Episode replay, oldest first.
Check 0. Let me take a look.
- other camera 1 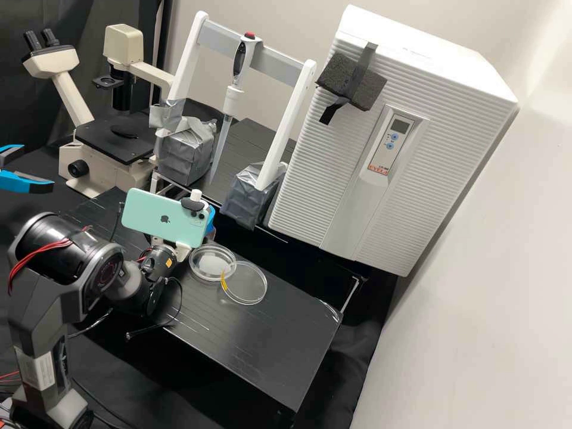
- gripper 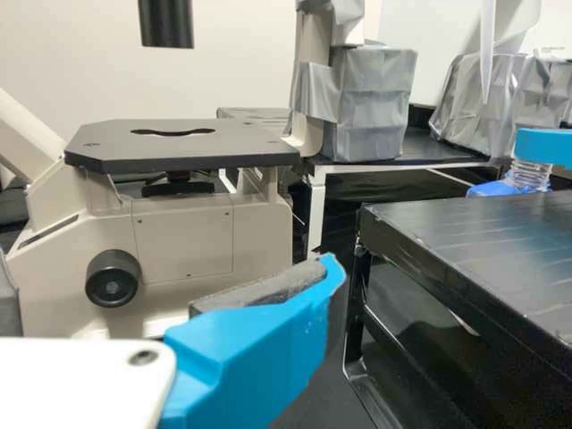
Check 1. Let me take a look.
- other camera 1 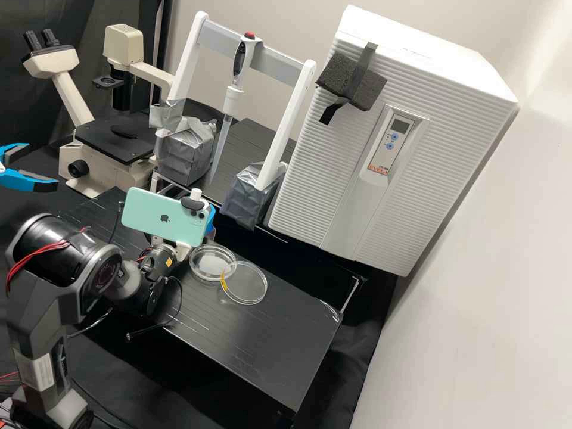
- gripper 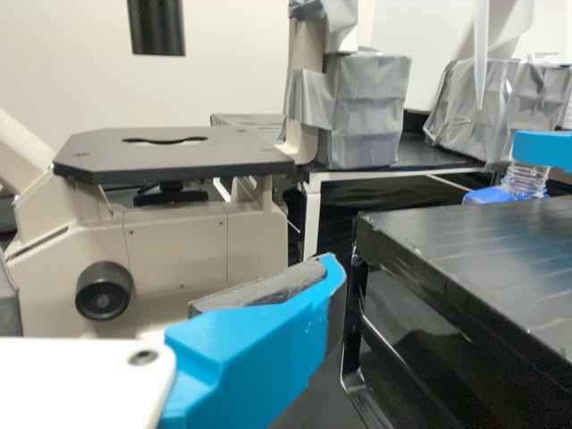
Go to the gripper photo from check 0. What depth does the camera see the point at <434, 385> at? 9.6 inches
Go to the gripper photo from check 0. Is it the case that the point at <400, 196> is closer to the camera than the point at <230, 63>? yes
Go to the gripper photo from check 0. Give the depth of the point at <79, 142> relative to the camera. 13.4 inches
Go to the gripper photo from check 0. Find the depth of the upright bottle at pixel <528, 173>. 14.8 inches
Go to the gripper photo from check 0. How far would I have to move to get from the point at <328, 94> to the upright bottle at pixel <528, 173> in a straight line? 8.1 inches
